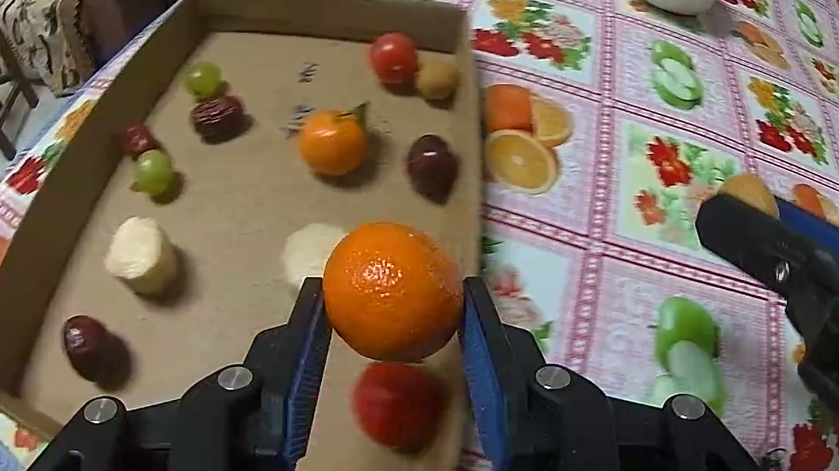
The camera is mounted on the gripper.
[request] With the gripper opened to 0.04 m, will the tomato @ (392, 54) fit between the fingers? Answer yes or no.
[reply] yes
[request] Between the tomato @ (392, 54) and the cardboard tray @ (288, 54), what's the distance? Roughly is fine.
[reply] about 0.08 m
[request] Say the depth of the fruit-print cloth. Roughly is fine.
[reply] about 0.29 m
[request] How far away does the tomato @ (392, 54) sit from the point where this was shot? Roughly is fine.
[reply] about 0.27 m
